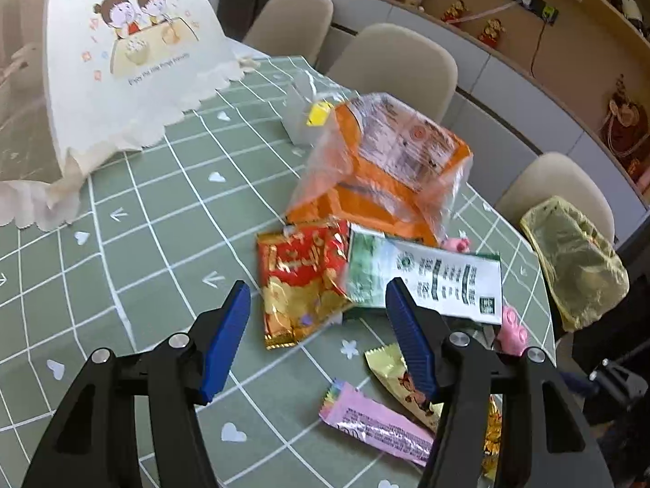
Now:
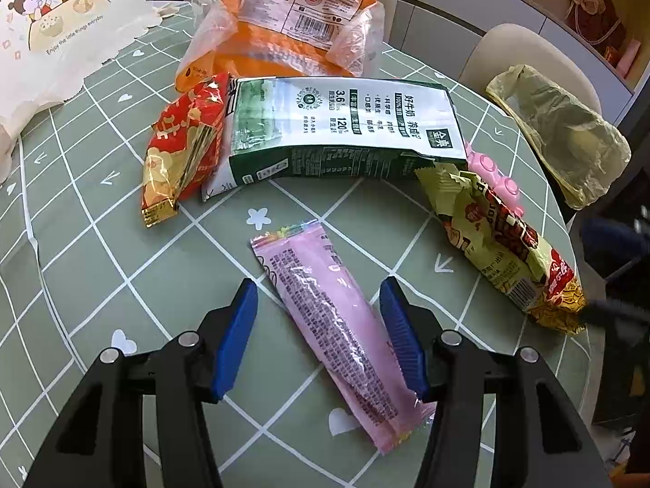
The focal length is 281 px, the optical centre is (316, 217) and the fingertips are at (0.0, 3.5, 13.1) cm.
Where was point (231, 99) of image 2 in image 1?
[347, 248]
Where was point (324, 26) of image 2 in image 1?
[419, 166]
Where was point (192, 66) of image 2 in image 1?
[309, 200]
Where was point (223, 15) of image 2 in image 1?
[341, 153]
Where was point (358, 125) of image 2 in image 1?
[436, 290]
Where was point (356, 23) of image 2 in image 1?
[450, 180]
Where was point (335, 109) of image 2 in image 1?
[423, 273]
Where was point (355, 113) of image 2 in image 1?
[435, 279]
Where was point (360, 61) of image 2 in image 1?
[443, 221]
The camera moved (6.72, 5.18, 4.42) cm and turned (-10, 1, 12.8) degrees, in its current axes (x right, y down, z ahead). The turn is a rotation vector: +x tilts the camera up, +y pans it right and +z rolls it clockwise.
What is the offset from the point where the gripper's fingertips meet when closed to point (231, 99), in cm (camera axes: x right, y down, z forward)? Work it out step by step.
Same point in image 1: (347, 248)
Lens distortion: too large to triangulate
Depth by eye: about 14.8 cm
Right of the camera: about -5.0 cm
Down from the camera: about -6.9 cm
From the fingertips = (right, down, depth) - fingertips = (-5.0, -6.9, 14.8) - (0.0, 3.5, 13.1) = (-5.0, -10.4, 1.7) cm
Would the fingertips close on that exact spot? no
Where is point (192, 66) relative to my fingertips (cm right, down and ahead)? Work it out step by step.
Same point in image 1: (309, 200)
Lens distortion: too large to triangulate
Depth by eye: about 16.1 cm
Right of the camera: about -8.7 cm
Down from the camera: about -10.5 cm
From the fingertips = (right, down, depth) - fingertips = (-8.7, -10.5, 16.1) - (0.0, 3.5, 13.1) = (-8.7, -14.0, 3.0) cm
Would the fingertips close on that exact spot? no
